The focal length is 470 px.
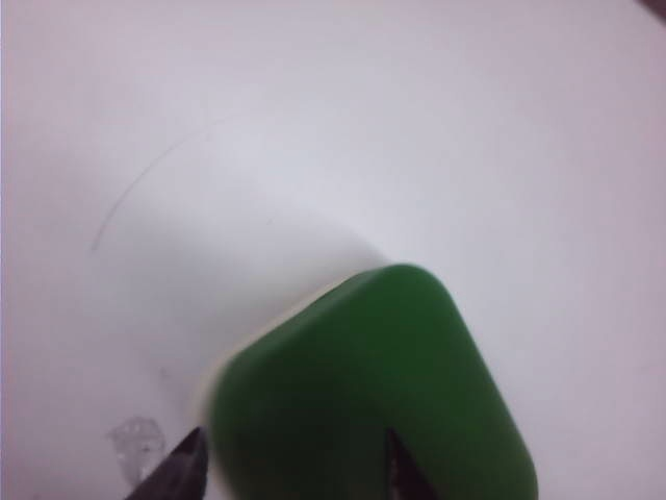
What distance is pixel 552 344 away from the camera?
21.2cm

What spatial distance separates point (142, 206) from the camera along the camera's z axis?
180mm

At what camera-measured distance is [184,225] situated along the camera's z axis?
18.3 cm

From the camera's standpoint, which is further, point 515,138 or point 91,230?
point 515,138

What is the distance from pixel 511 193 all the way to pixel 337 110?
0.085 m

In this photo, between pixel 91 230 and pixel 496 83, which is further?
pixel 496 83

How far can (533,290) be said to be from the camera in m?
0.211

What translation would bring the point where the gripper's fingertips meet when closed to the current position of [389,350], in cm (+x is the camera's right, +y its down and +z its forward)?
(2.9, 0.2, 8.8)

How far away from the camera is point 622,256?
0.220 metres

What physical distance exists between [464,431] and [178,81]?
0.179 meters

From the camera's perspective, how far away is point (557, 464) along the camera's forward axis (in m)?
0.211

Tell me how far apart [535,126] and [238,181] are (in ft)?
0.439

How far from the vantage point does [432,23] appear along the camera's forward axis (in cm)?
20.7

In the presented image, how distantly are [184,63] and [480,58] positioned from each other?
0.126 meters

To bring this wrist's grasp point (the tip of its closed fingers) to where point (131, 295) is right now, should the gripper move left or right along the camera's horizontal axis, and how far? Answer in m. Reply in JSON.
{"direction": "left", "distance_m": 0.069}

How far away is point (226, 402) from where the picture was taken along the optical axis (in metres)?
0.173

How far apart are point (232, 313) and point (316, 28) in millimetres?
121

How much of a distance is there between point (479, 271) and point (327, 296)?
0.226 ft

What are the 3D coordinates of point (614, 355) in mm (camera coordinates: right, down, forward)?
(126, 49, 218)

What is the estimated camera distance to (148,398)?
17.8cm

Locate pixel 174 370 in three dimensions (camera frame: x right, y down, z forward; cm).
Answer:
(-6.3, 4.6, 18.0)

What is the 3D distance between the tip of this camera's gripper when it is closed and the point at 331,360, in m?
0.080

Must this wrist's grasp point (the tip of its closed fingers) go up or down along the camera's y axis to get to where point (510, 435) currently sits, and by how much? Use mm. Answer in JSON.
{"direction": "down", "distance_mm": 42}

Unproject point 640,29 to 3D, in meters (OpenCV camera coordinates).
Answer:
(0.145, -0.105, 0.227)
